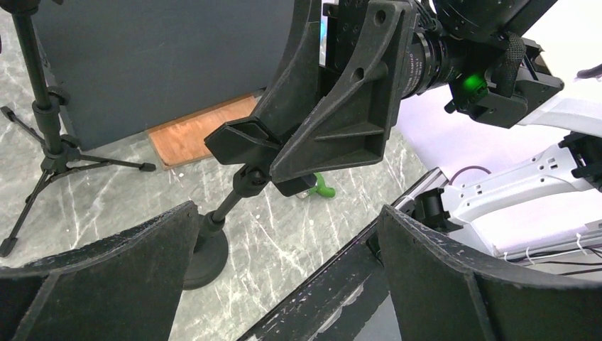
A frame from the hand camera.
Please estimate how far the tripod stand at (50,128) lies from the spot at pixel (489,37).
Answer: I'd say 41.1 cm.
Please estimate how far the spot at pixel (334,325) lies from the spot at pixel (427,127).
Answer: I'd say 58.1 cm.
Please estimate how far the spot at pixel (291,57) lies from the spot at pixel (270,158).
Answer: I'd say 7.8 cm.
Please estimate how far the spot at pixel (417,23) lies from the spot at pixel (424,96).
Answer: I'd say 64.4 cm.
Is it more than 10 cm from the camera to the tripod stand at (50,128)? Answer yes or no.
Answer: Yes.
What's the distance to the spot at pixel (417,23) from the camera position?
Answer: Looks like 22.0 cm.
